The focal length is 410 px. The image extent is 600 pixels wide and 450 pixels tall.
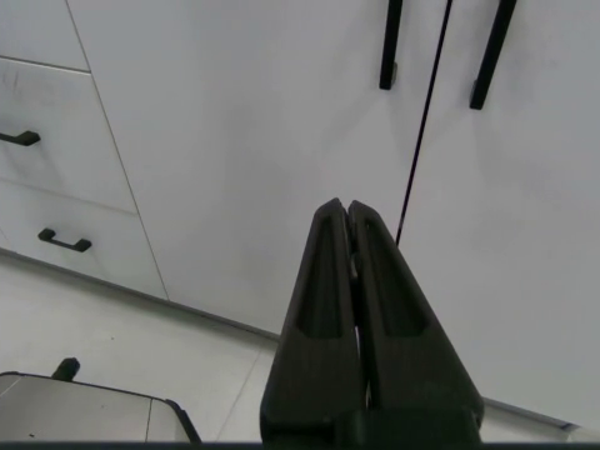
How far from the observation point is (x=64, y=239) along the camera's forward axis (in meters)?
0.764

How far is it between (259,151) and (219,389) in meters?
0.479

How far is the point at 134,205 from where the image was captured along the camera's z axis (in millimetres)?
624

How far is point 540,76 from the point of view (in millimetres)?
316

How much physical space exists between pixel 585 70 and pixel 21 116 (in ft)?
2.188

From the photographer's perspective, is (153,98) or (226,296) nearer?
(153,98)

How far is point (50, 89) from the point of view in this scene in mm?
531

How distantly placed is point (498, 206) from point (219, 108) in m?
0.313

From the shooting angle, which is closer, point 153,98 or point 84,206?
point 153,98

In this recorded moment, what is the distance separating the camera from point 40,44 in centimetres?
49.2

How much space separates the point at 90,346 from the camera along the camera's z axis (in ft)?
2.680

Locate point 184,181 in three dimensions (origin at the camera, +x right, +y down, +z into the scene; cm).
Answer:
(-15.1, -5.6, 55.1)

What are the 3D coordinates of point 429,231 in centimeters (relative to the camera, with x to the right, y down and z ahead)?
(14.7, 0.8, 45.6)

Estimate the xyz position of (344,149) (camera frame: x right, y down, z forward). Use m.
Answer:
(0.049, -0.080, 0.437)

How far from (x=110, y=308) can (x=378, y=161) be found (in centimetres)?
70.1

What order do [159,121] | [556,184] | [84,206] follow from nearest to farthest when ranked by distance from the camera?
[556,184], [159,121], [84,206]

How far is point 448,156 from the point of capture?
0.391 m

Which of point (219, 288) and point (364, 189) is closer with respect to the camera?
point (364, 189)

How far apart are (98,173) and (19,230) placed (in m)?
0.331

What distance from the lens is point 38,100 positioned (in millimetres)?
554

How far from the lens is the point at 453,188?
16.16 inches

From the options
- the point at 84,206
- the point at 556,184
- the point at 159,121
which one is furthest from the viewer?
the point at 84,206

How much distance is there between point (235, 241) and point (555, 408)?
0.522m
